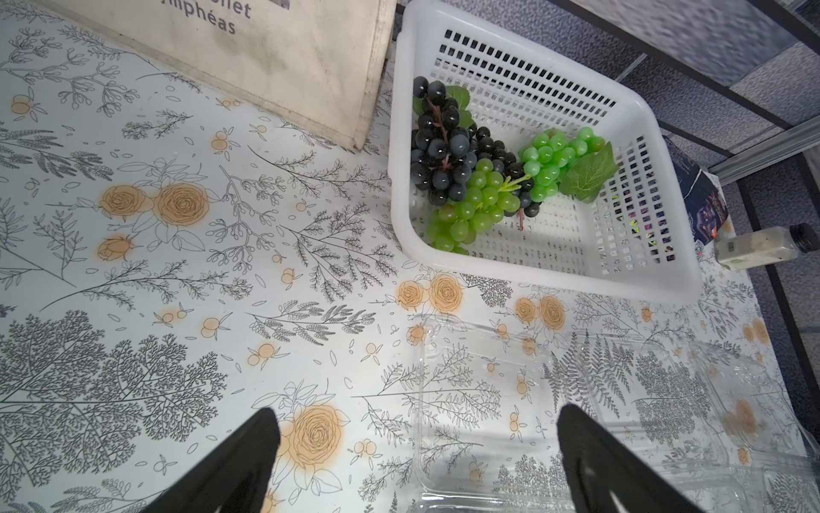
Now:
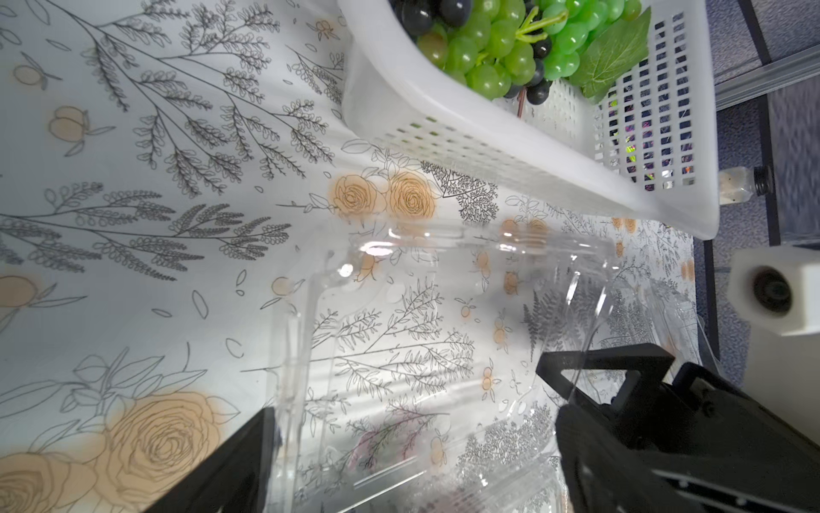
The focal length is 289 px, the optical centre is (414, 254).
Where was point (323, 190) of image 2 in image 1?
[392, 292]
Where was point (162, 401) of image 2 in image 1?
[316, 408]
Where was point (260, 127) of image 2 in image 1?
[360, 263]
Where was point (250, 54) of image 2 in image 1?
[356, 228]
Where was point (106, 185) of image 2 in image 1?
[299, 301]
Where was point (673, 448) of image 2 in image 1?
hidden
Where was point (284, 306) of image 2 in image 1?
[372, 360]
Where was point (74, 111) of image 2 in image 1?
[289, 270]
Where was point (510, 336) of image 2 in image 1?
[533, 389]
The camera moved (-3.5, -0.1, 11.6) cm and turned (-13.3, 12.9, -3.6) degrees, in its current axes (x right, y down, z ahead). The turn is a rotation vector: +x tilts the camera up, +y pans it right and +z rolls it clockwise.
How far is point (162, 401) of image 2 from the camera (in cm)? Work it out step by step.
Match in image 1: (316, 408)
Lens distortion: small, but non-square pixels can throw off triangulation
Estimated depth ~ 12.4 cm
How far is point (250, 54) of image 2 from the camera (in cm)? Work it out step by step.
Match in image 1: (356, 228)
Lens distortion: small, but non-square pixels can throw off triangulation
Estimated depth ~ 15.1 cm
